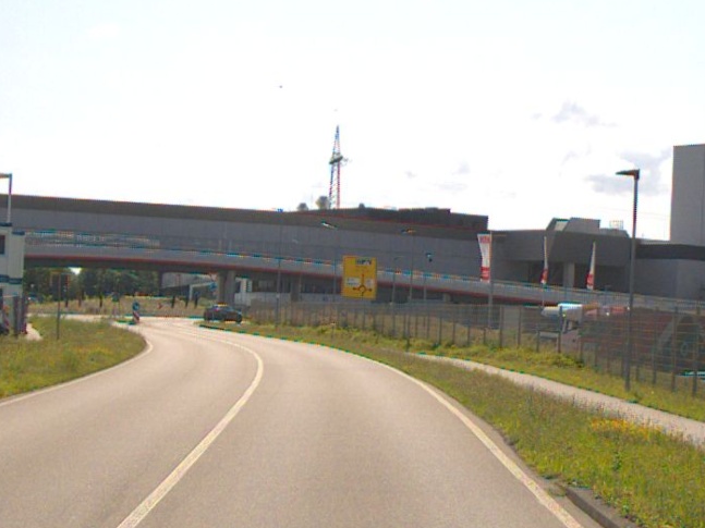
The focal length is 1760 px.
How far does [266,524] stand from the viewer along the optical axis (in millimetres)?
12673

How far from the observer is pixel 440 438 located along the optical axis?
2158 cm

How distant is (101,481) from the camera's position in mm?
15614

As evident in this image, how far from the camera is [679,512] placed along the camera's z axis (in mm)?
12370

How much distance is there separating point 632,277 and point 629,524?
97.8 ft

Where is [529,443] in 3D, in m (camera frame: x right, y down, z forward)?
(1.98, 1.91, 19.62)

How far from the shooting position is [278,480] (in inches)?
626

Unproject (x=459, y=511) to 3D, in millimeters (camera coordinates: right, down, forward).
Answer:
(837, 1849, 13751)

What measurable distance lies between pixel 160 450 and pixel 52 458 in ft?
5.07

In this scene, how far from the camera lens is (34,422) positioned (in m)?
23.4

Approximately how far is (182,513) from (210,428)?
30.6 feet

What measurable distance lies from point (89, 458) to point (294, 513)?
5020 millimetres

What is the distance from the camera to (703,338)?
39.8m

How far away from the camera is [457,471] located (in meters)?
17.2

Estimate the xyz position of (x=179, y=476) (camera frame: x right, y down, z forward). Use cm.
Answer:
(-160, 186, 1619)

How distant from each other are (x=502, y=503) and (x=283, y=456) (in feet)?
15.1

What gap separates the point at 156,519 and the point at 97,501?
1.22m

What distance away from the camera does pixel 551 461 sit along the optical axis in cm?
1719
